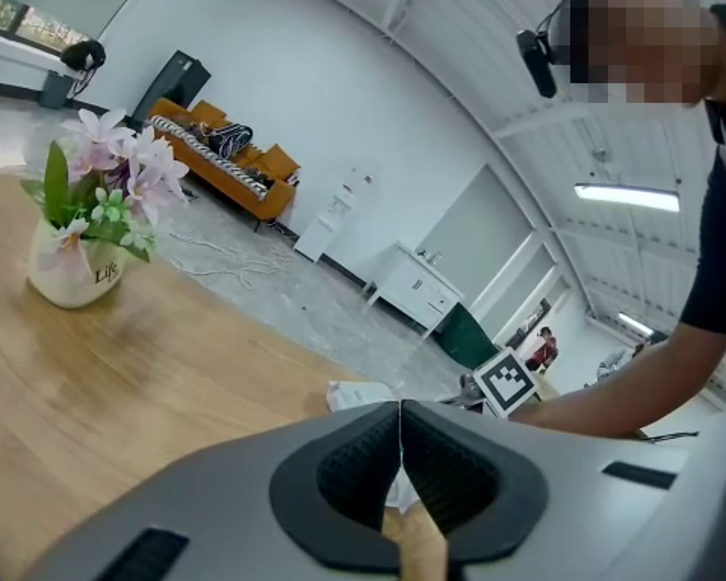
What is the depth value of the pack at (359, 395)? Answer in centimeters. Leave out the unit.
32.4

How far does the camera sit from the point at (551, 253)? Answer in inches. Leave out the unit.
129.8

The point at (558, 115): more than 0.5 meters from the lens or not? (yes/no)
yes

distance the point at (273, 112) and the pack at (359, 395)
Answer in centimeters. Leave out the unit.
307.0

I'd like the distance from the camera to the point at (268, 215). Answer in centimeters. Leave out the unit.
223.5

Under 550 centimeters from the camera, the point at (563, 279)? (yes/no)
yes

